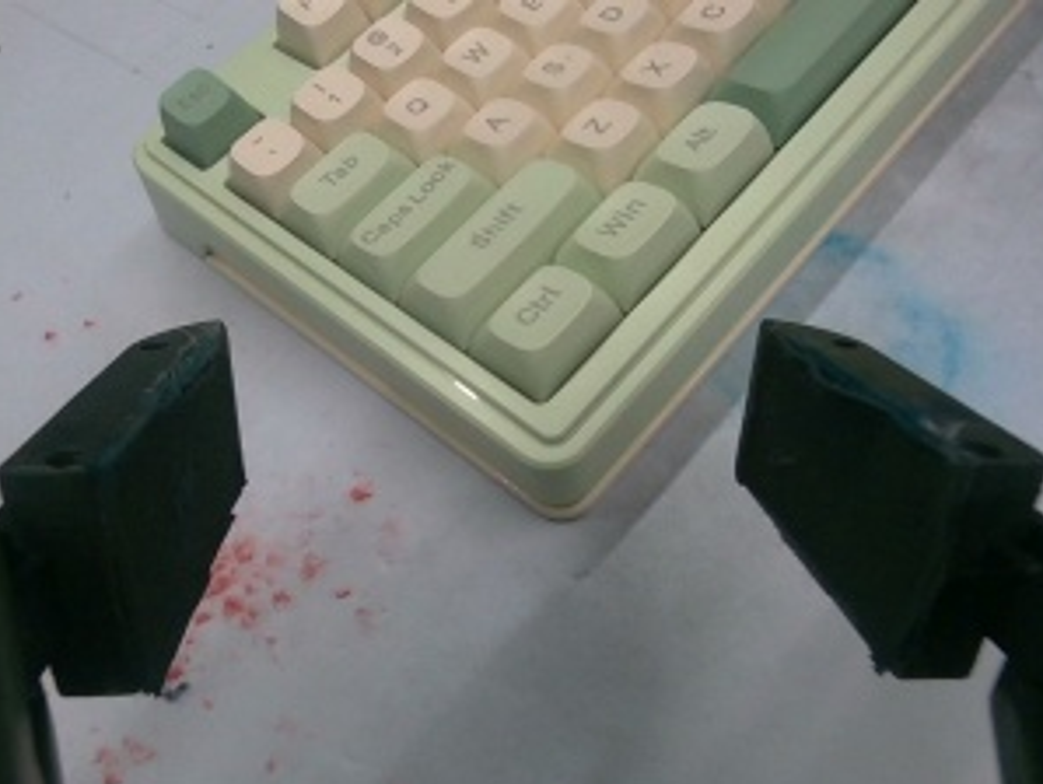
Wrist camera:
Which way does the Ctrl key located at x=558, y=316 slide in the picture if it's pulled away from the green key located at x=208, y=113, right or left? right
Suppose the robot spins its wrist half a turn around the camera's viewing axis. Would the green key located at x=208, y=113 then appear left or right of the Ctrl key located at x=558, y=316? right
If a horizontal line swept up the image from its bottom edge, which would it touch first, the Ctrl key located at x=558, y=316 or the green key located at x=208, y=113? the Ctrl key
